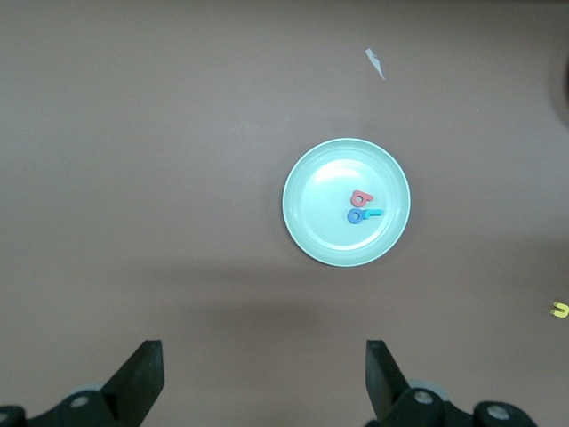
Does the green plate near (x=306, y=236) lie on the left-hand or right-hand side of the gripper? right
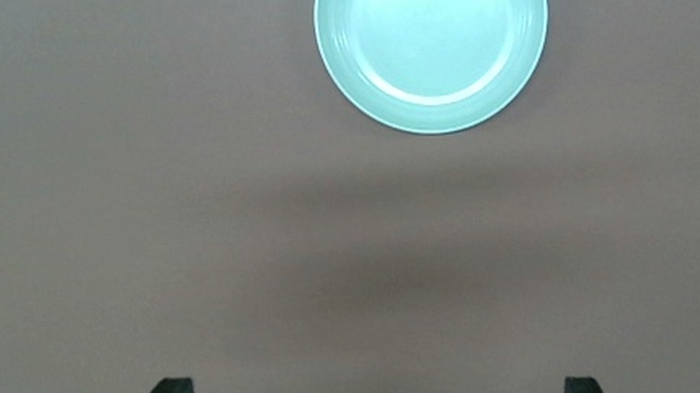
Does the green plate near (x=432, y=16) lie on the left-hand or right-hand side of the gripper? right
